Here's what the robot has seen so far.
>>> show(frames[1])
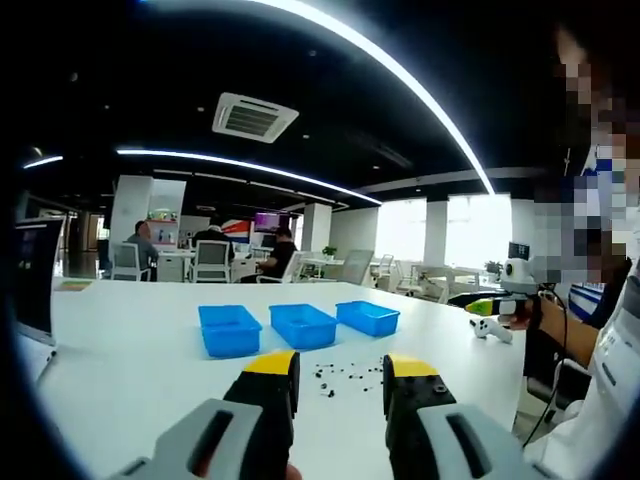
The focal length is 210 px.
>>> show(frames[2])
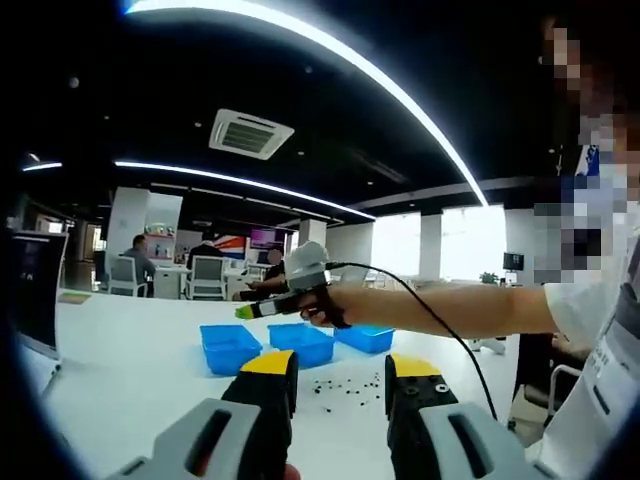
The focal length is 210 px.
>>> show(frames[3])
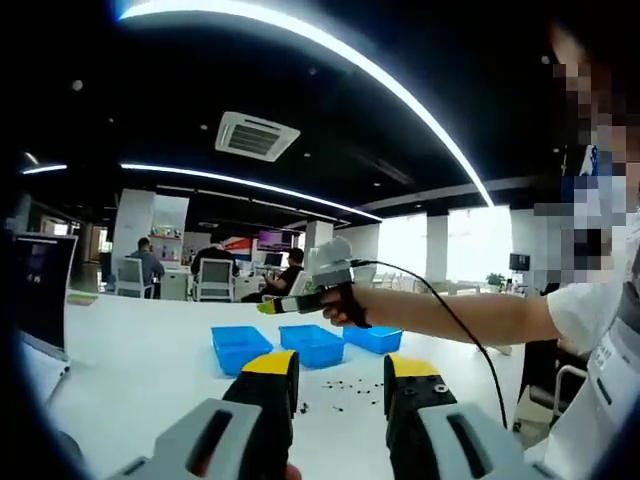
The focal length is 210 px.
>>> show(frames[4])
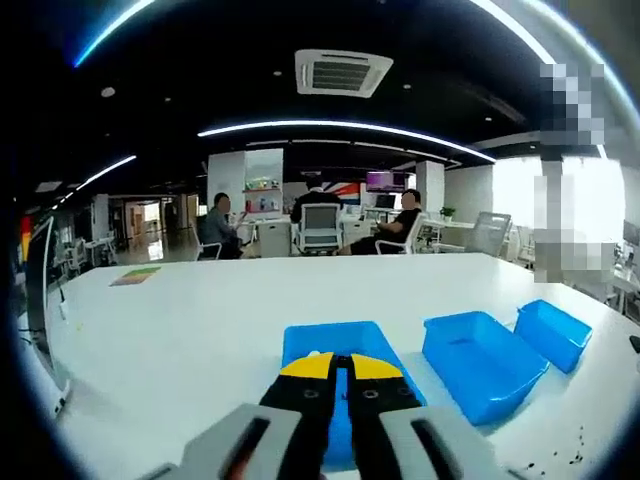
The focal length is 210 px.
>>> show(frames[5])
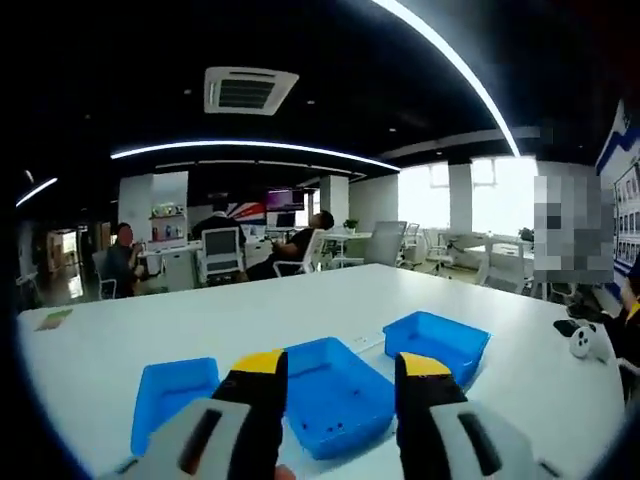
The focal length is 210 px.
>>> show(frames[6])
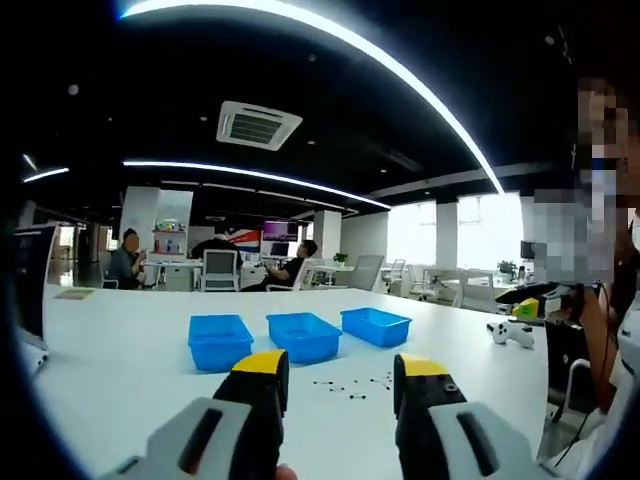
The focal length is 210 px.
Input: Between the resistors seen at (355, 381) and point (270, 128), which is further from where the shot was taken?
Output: Checking point (270, 128) against the resistors seen at (355, 381), the farther from the camera turns out to be point (270, 128).
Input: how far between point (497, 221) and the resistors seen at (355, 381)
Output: In the real scene, point (497, 221) and the resistors seen at (355, 381) are separated by 4.51 metres, point to point.
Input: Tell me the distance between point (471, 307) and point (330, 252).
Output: In the real scene, point (471, 307) and point (330, 252) are separated by 3.78 metres, point to point.
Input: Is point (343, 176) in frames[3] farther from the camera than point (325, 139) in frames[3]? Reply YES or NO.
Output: YES
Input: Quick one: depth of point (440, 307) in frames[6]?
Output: Looking through the camera, point (440, 307) in frames[6] is about 0.89 metres away.
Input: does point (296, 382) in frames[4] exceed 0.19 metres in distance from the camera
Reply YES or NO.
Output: NO
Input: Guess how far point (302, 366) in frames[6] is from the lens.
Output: Point (302, 366) in frames[6] has a depth from the camera of 0.36 metres.
